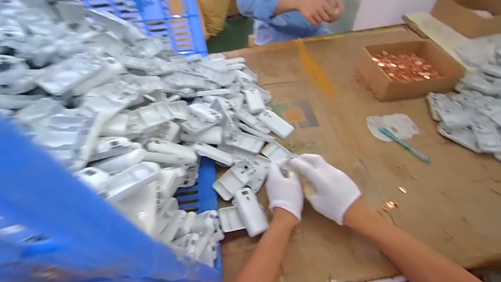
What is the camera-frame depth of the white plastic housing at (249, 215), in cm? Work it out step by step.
Edges: (241, 189), (261, 233)
Physical size across the view ~ 9.7 cm
Size in the image = sqrt((261 - 241)**2 + (233 - 189)**2) = 48 px
Focal length ~ 230 px
Distance = focal length * physical size / size in the image = 230 * 9.7 / 48 = 46.5 cm
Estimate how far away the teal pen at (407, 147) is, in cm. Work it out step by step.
Edges: (379, 127), (429, 162)
Physical size across the view ~ 15.2 cm
Size in the image = sqrt((429 - 379)**2 + (162 - 127)**2) = 61 px
Distance = focal length * physical size / size in the image = 230 * 15.2 / 61 = 57.3 cm
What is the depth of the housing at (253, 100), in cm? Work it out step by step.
Edges: (250, 89), (259, 113)
Physical size across the view ~ 7.2 cm
Size in the image = sqrt((259 - 250)**2 + (113 - 89)**2) = 26 px
Distance = focal length * physical size / size in the image = 230 * 7.2 / 26 = 63.7 cm
